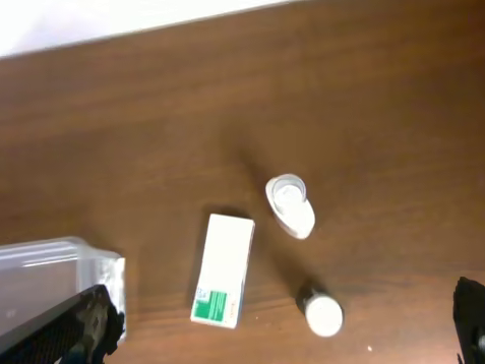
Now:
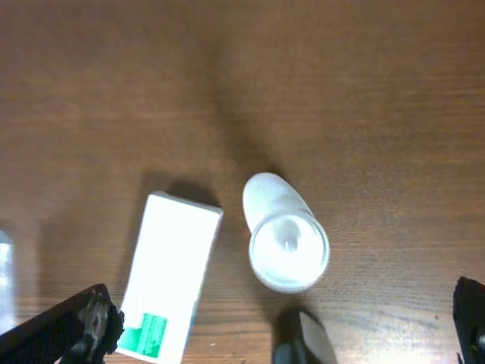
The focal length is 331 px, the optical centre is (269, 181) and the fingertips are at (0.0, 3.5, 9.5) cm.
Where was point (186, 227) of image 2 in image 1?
[233, 231]
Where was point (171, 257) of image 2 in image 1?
[226, 251]
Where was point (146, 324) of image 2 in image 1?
[213, 299]
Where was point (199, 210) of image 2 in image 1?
[240, 221]
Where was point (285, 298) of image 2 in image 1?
[302, 279]
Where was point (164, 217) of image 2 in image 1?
[220, 228]
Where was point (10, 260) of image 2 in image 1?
[124, 270]
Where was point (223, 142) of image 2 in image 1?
[251, 181]
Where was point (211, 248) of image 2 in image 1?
[250, 245]
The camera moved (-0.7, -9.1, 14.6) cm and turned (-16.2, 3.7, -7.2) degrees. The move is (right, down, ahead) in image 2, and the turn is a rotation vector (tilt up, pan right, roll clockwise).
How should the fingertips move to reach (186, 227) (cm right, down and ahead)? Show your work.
Match in image 1: (233, 231)
Lens distortion: small
Corrected for the turn = (233, 231) rotated by (16.2, -3.7, 7.2) degrees = (211, 131)
Disparity in y = 131 - 227 = -96 px
Pixels from centre = 131 - 181 = -50 px
Depth = (focal length * move down - pixels from centre * move ahead) / disparity = (331 * (-9.1) - (-50) * 14.6) / (-96) = (-3012.1 - (-730)) / (-96) = -2282.1 / (-96) = 23.8 cm
Right of the camera = (x - centre x) * depth / focal length = (186 - 269) * 23.8 / 331 = -6.0 cm
Down from the camera = (y - centre y) * depth / focal length = (227 - 181) * 23.8 / 331 = 3.3 cm
Offset = (right, down, depth) - fingertips = (-6.0, 3.3, 23.8) - (0.0, 3.5, 9.5) = (-6.0, -0.2, 14.3) cm
Would the fingertips close on that exact spot? no
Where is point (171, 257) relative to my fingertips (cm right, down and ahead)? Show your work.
Match in image 1: (226, 251)
Lens distortion: small
Corrected for the turn = (226, 251) rotated by (16.2, -3.7, 7.2) degrees = (202, 150)
Disparity in y = 150 - 257 = -107 px
Pixels from centre = 150 - 181 = -31 px
Depth = (focal length * move down - pixels from centre * move ahead) / disparity = (331 * (-9.1) - (-31) * 14.6) / (-107) = (-3012.1 - (-452.6)) / (-107) = -2559.5 / (-107) = 23.9 cm
Right of the camera = (x - centre x) * depth / focal length = (171 - 269) * 23.9 / 331 = -7.1 cm
Down from the camera = (y - centre y) * depth / focal length = (257 - 181) * 23.9 / 331 = 5.5 cm
Offset = (right, down, depth) - fingertips = (-7.1, 5.5, 23.9) - (0.0, 3.5, 9.5) = (-7.1, 2.0, 14.4) cm
Would the fingertips close on that exact spot? no
